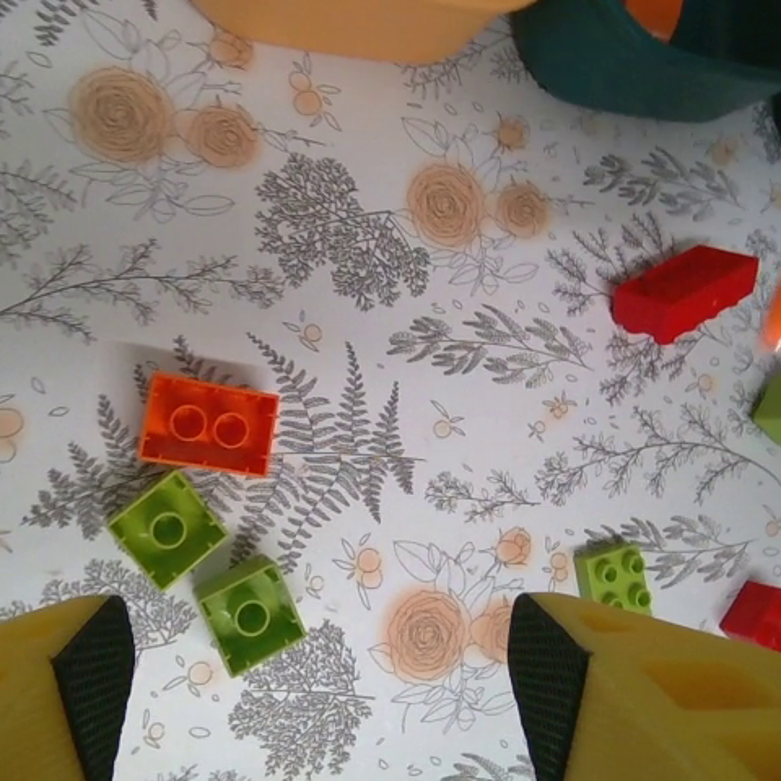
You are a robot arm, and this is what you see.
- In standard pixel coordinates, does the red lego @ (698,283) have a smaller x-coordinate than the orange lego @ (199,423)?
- No
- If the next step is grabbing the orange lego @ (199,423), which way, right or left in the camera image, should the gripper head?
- Left
